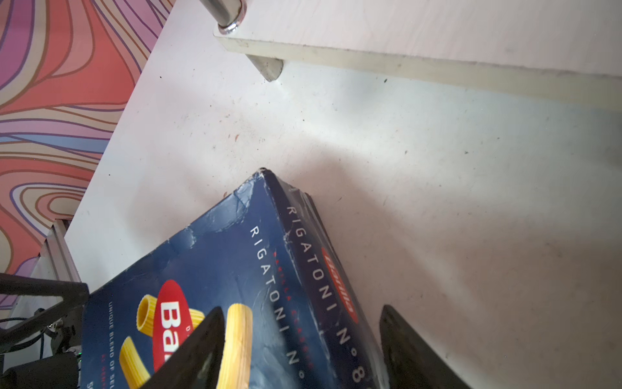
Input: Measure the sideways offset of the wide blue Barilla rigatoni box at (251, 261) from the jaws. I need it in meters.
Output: Should be 0.025 m to the left.
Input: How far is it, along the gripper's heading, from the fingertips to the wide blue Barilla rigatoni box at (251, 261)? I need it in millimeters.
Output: Around 31 mm forward.
